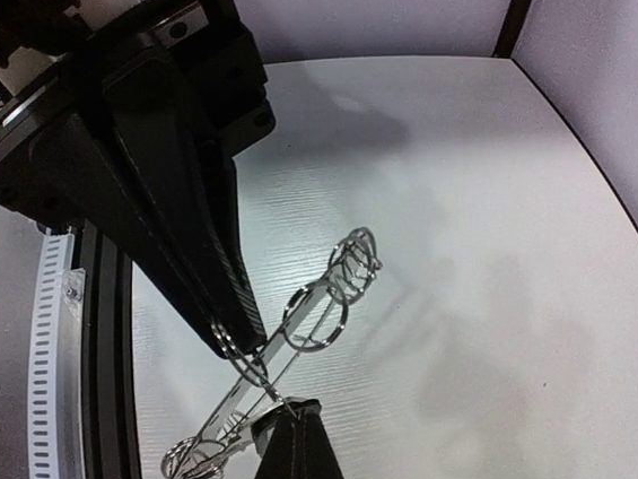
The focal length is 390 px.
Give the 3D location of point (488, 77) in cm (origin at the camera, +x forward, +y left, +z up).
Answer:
(63.3, -32.0, 29.9)

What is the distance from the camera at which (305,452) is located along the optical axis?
0.072 m

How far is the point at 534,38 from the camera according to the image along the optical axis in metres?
0.634

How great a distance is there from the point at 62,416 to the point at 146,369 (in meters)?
0.106

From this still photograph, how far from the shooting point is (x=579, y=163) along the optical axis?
1.732 ft

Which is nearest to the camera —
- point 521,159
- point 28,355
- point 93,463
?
point 93,463

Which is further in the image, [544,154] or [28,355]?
[544,154]

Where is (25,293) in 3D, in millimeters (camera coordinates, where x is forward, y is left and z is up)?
(361, 345, -66)

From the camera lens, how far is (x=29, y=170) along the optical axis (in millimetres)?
91

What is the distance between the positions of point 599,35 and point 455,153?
36.3cm

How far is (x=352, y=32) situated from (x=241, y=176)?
38.0 cm

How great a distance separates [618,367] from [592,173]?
320mm

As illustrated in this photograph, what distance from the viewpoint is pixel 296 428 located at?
0.270ft

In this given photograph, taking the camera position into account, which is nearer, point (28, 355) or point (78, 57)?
point (78, 57)

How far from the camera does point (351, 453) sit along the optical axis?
1.010 ft

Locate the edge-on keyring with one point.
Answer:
[293, 329]

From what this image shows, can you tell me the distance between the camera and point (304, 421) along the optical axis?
0.085 metres

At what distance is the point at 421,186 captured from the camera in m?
0.475
